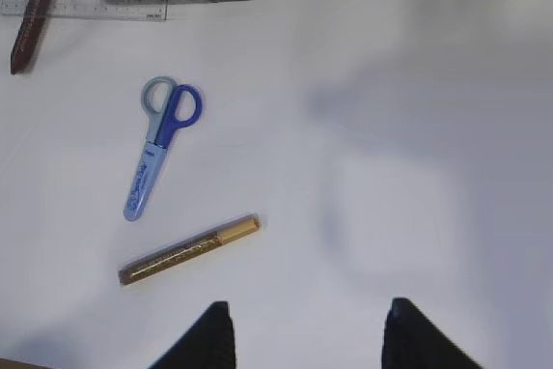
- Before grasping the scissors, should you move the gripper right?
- no
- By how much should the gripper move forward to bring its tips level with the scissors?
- 29.3 centimeters forward.
